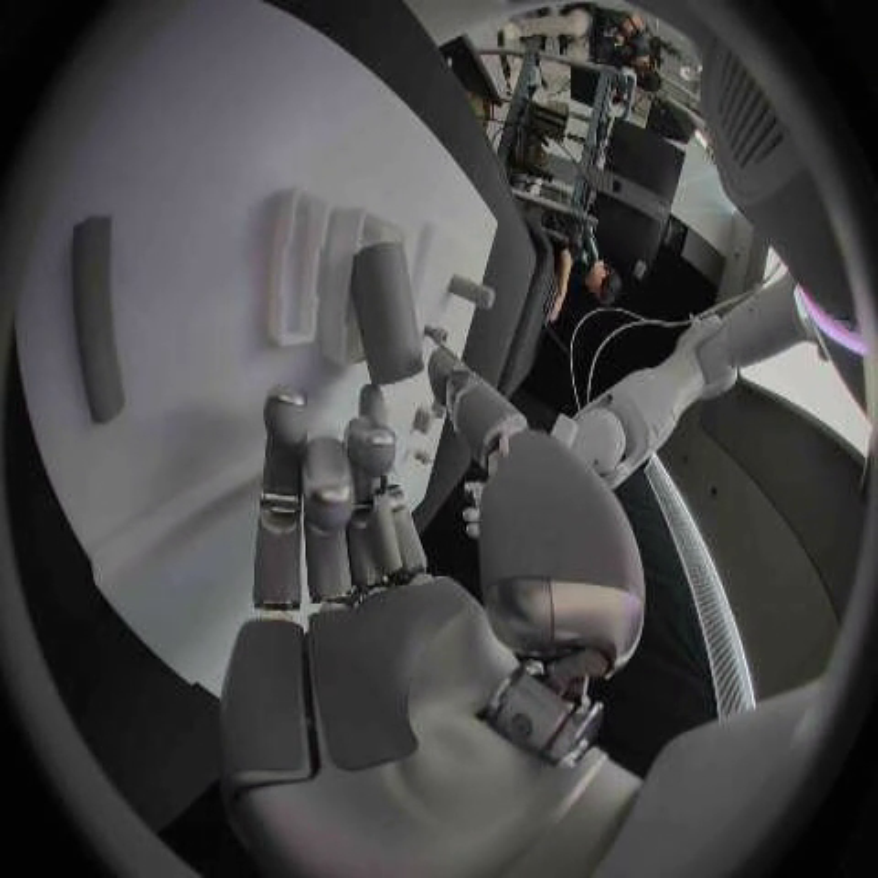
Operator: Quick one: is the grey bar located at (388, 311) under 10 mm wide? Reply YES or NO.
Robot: NO
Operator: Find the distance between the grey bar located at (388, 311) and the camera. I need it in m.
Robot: 0.112
